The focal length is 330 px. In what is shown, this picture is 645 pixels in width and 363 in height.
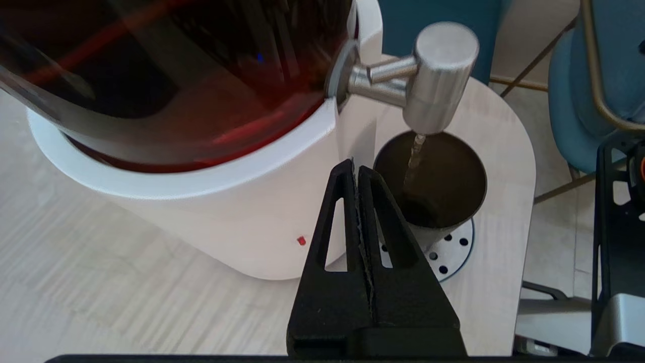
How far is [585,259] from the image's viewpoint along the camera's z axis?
1013 mm

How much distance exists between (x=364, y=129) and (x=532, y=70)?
1313mm

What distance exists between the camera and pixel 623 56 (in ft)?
1.91

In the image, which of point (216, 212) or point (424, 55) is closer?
point (424, 55)

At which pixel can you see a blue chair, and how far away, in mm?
(579, 101), 769 mm

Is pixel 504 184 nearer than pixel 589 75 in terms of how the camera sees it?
Yes

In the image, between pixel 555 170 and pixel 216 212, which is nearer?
pixel 216 212

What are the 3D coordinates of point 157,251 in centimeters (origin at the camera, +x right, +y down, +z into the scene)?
(-20.0, 8.1, 39.5)

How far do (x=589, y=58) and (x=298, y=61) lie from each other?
2.684ft

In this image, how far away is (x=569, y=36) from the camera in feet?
2.98

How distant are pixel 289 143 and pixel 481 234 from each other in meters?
0.29

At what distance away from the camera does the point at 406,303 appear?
3.07 inches

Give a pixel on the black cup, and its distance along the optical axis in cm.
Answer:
(438, 182), 27.2 cm

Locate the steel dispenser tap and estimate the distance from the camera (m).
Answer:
[433,75], 0.137 m

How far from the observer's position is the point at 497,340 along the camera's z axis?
31.7 centimetres

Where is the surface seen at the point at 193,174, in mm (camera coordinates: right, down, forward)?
(-61, -5, 155)

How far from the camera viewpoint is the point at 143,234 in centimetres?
40.8

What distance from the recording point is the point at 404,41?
92.9cm

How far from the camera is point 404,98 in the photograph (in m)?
0.16

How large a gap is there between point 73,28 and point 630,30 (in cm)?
79.4
